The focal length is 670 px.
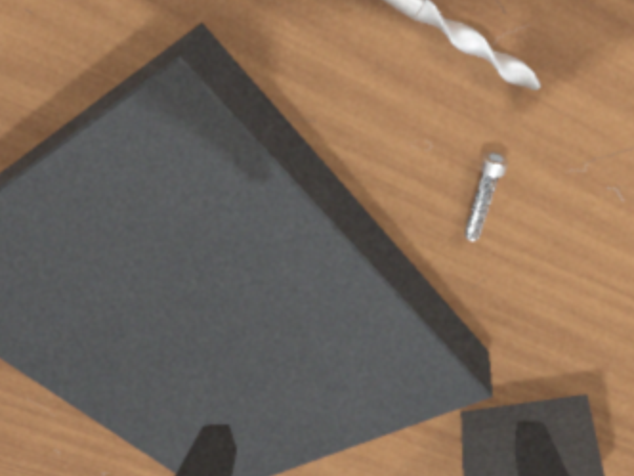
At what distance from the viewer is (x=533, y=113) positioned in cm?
18.1

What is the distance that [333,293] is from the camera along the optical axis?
20.5cm

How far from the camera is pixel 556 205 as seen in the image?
0.199 m

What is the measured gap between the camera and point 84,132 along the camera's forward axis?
179mm

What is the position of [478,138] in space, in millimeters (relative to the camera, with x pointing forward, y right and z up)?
(188, 46, 28)

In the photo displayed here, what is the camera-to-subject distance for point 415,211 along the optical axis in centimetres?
20.8

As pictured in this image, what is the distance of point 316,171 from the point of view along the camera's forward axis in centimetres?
19.3

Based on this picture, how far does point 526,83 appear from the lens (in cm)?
17.1

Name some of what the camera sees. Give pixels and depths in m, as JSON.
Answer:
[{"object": "box", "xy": [197, 278], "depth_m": 0.208}, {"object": "bolt", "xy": [486, 192], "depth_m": 0.192}]

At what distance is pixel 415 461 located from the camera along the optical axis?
0.296 m
